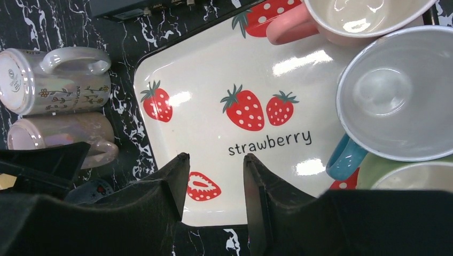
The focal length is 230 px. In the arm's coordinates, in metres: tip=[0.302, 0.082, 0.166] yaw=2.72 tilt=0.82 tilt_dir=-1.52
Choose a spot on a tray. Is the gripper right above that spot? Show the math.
Tray: at (213, 70)
Going straight down, the gripper lands at: (273, 126)
Error right in the image ≈ -0.080 m
Error up in the image ≈ 0.071 m
Image right, in the arm's axes = (cos(yaw), sin(yaw)) = (cos(2.72), sin(2.72)) = (-0.912, 0.409)
Image up, in the arm's axes = (-sin(yaw), cos(yaw)) = (-0.409, -0.912)
Move = error right × image right + error up × image up = -0.080 × (-0.912, 0.409) + 0.071 × (-0.409, -0.912) = (0.044, -0.097) m
Target = tip + move = (0.302, 0.082) + (0.044, -0.097) = (0.346, -0.015) m
Distance to move = √(0.044² + (-0.097)²) = 0.107 m
Lined up (within 0.02 m)? 0.107 ≥ 0.02, so no
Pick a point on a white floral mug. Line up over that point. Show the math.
White floral mug: at (59, 80)
Going straight down, the gripper lands at: (273, 126)
Error right in the image ≈ -0.270 m
Error up in the image ≈ 0.059 m
Image right, in the arm's axes = (cos(yaw), sin(yaw)) = (cos(2.72), sin(2.72)) = (-0.912, 0.409)
Image up, in the arm's axes = (-sin(yaw), cos(yaw)) = (-0.409, -0.912)
Move = error right × image right + error up × image up = -0.270 × (-0.912, 0.409) + 0.059 × (-0.409, -0.912) = (0.222, -0.164) m
Target = tip + move = (0.302, 0.082) + (0.222, -0.164) = (0.524, -0.082) m
Distance to move = √(0.222² + (-0.164)²) = 0.276 m
Lined up already (within 0.02 m)? 0.276 ≥ 0.02, so no
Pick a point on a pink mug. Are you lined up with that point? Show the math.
Pink mug: at (348, 16)
Going straight down, the gripper lands at: (273, 126)
Error right in the image ≈ 0.073 m
Error up in the image ≈ 0.115 m
Image right, in the arm's axes = (cos(yaw), sin(yaw)) = (cos(2.72), sin(2.72)) = (-0.912, 0.409)
Image up, in the arm's axes = (-sin(yaw), cos(yaw)) = (-0.409, -0.912)
Move = error right × image right + error up × image up = 0.073 × (-0.912, 0.409) + 0.115 × (-0.409, -0.912) = (-0.114, -0.075) m
Target = tip + move = (0.302, 0.082) + (-0.114, -0.075) = (0.188, 0.007) m
Distance to move = √((-0.114)² + (-0.075)²) = 0.136 m
Lined up (within 0.02 m)? 0.136 ≥ 0.02, so no
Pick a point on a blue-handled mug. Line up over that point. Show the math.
Blue-handled mug: at (397, 90)
Going straight down, the gripper lands at: (273, 126)
Error right in the image ≈ 0.121 m
Error up in the image ≈ 0.043 m
Image right, in the arm's axes = (cos(yaw), sin(yaw)) = (cos(2.72), sin(2.72)) = (-0.912, 0.409)
Image up, in the arm's axes = (-sin(yaw), cos(yaw)) = (-0.409, -0.912)
Move = error right × image right + error up × image up = 0.121 × (-0.912, 0.409) + 0.043 × (-0.409, -0.912) = (-0.128, 0.010) m
Target = tip + move = (0.302, 0.082) + (-0.128, 0.010) = (0.174, 0.092) m
Distance to move = √((-0.128)² + 0.010²) = 0.128 m
Lined up already (within 0.02 m)? 0.128 ≥ 0.02, so no
